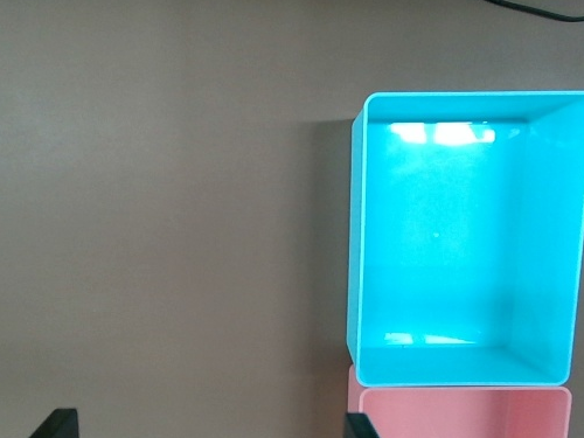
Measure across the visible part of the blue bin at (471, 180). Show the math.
Physical size ~ 32.3 cm
Edge pixels: (467, 385), (475, 93)
Size in pixels = sqrt((475 - 467)**2 + (385 - 93)**2) = 292 px
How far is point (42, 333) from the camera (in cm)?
61.0
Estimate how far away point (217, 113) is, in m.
0.565
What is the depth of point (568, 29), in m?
0.543
